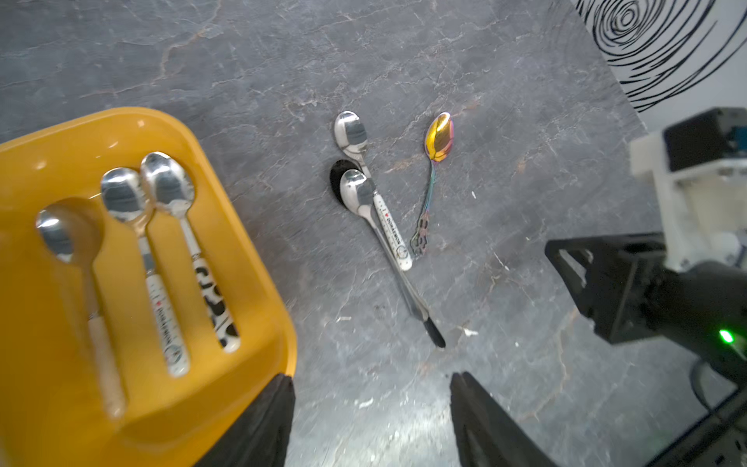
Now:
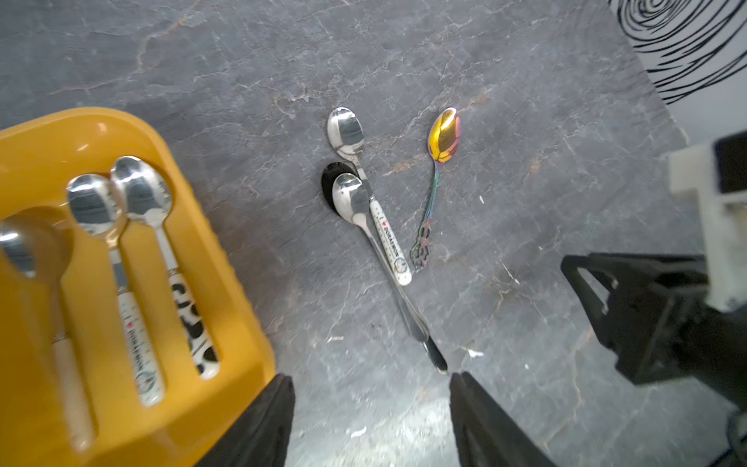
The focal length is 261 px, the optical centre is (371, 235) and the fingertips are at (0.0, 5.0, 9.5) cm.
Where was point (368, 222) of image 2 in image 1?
[372, 213]
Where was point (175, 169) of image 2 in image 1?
[205, 163]
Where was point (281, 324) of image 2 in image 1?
[294, 306]
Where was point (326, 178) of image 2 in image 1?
[334, 173]
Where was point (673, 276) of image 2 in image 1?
[637, 246]
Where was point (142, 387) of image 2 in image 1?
[170, 359]
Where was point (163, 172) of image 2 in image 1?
[188, 166]
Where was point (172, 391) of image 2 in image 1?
[197, 363]
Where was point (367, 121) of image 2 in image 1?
[370, 124]
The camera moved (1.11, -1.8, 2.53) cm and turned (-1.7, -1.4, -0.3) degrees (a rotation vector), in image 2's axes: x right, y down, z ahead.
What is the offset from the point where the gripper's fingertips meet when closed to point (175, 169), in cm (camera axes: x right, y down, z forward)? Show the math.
In image 1: (205, 163)
Lens distortion: small
Without the rotation = (205, 163) rotated by (1.7, 1.4, 0.3) degrees = (213, 155)
Parallax in x = 213 - 175 = 38 px
Pixels from centre = 213 - 371 = -158 px
Depth = (focal length * move right - pixels from centre * move ahead) / parallax = (261 * 1.11 - (-158) * 2.53) / 38 = (289.71 - (-399.74)) / 38 = 689.45 / 38 = 18.1 cm
Right of the camera ~ -13.6 cm
Down from the camera ~ -4.3 cm
Offset = (right, down, depth) - fingertips = (-13.6, -4.3, 18.1) - (0.0, 5.0, 9.5) = (-13.6, -9.3, 8.6) cm
Between the fingers? no
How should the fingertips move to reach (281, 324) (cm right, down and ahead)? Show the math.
In image 1: (294, 306)
Lens distortion: small
Without the rotation = (294, 306) rotated by (1.7, 1.4, 0.3) degrees = (301, 297)
Parallax in y = 297 - 324 = -27 px
Pixels from centre = 297 - 235 = 62 px
Depth = (focal length * move down - pixels from centre * move ahead) / parallax = (261 * (-1.8) - 62 * 2.53) / (-27) = (-469.8 - 156.86) / (-27) = -626.66 / (-27) = 23.2 cm
Right of the camera ~ -7.9 cm
Down from the camera ~ 7.4 cm
Offset = (right, down, depth) - fingertips = (-7.9, 7.4, 23.2) - (0.0, 5.0, 9.5) = (-7.9, 2.4, 13.7) cm
Between the fingers? no
